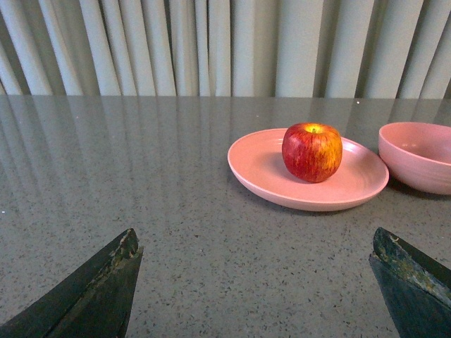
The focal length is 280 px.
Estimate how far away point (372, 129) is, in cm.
52.7
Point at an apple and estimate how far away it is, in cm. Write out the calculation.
Location: (312, 151)
Edges: (282, 152), (342, 152)
Size in pixels = 342 - 282 = 60 px
Physical size ≈ 6.7 cm
Distance = focal length × physical size / size in pixels = 280 × 6.7 / 60 = 31.3 cm
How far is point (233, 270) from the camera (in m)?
0.233
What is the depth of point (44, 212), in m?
0.299
